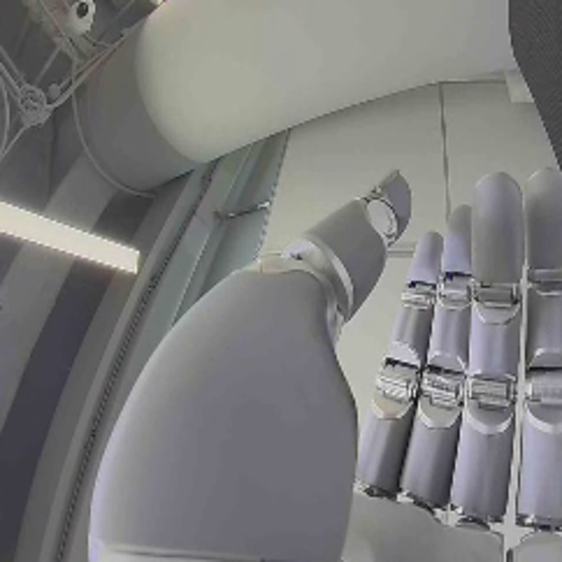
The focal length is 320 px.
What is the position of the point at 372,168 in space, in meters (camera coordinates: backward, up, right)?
(-1.332, 0.405, 0.395)

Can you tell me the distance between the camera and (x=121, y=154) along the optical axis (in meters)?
1.797

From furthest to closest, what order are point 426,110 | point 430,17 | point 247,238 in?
point 247,238, point 426,110, point 430,17

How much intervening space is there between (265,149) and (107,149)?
3.563ft

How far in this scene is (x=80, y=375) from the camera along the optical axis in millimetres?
1576

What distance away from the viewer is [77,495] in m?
1.285

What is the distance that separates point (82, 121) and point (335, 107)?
156.0 centimetres

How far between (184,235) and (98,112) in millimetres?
825

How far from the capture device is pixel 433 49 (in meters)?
1.001

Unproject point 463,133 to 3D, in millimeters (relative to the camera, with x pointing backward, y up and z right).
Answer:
(-1195, 543, 782)

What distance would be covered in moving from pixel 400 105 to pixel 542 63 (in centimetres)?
123.7

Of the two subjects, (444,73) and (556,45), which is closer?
(556,45)

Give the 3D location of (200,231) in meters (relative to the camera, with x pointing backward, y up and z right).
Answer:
(-2.130, 0.272, -0.544)

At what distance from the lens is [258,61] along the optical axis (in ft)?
4.166

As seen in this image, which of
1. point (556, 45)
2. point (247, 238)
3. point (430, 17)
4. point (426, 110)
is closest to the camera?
point (556, 45)

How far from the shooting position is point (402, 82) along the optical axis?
1.157m

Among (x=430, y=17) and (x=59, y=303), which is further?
(x=59, y=303)

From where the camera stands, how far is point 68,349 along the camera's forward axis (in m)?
1.672

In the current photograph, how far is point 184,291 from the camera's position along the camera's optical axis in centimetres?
201.6

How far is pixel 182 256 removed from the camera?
2017mm

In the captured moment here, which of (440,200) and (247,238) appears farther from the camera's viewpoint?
(247,238)

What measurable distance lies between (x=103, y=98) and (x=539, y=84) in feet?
6.692

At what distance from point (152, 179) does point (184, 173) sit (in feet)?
0.716
